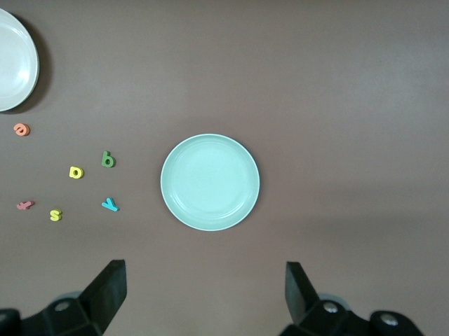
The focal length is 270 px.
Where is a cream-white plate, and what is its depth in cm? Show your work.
Location: (19, 59)
Opposite edges: (19, 22), (19, 103)
Span in the image = 103 − 22 = 81 px
True span ≈ 15.2 cm
Distance from the camera = focal length × true span ÷ span in the image = 270 × 15.2 ÷ 81 = 50.7 cm
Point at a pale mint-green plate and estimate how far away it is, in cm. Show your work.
Location: (209, 176)
Opposite edges: (161, 182), (259, 182)
Span in the image = 259 − 161 = 98 px
True span ≈ 19.7 cm
Distance from the camera = focal length × true span ÷ span in the image = 270 × 19.7 ÷ 98 = 54.3 cm
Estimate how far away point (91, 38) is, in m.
0.54
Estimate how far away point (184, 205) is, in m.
0.57
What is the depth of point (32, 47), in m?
0.52
